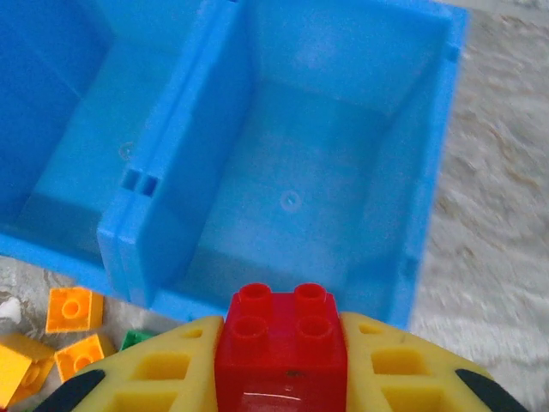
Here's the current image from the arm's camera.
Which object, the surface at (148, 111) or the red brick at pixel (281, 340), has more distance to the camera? surface at (148, 111)
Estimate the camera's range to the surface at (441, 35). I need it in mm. 216
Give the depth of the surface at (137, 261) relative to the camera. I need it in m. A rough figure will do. 0.18
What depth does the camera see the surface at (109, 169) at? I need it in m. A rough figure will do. 0.29
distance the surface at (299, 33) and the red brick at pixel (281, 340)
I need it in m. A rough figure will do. 0.24
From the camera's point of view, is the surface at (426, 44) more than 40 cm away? No.
